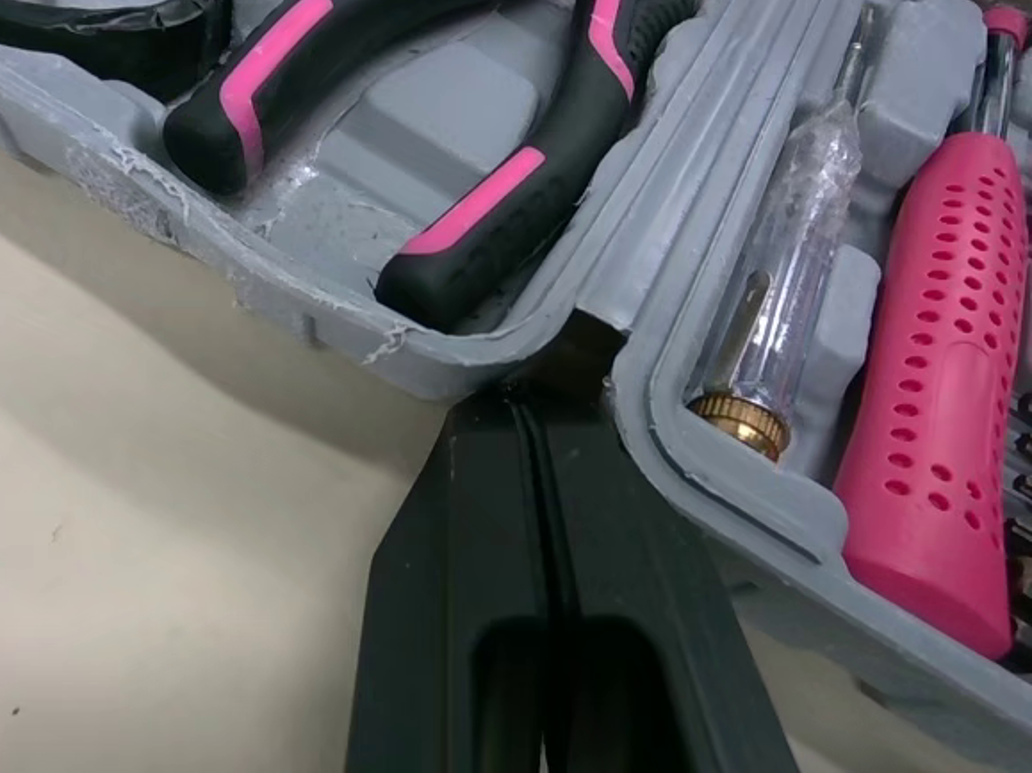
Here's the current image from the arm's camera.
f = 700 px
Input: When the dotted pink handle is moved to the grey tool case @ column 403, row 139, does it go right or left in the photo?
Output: left
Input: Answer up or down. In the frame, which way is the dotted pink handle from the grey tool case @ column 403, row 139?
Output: down
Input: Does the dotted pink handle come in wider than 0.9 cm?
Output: yes
